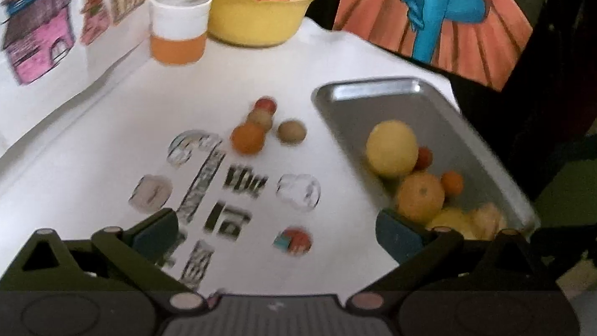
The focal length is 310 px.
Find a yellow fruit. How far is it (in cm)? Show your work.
Pixel: (391, 143)
Opposite edges: (392, 120), (392, 178)
Span in the image = 178 - 120 = 58 px
Real span ≈ 5.7 cm
Depth = focal length · real span / span in the image = 310 · 5.7 / 58 = 30.5 cm
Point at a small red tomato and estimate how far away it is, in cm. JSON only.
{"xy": [268, 104], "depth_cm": 34.0}
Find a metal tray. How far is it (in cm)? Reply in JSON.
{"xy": [351, 107], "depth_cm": 39.1}
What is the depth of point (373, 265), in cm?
22.9
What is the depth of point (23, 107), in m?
0.201
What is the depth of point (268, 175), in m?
0.285
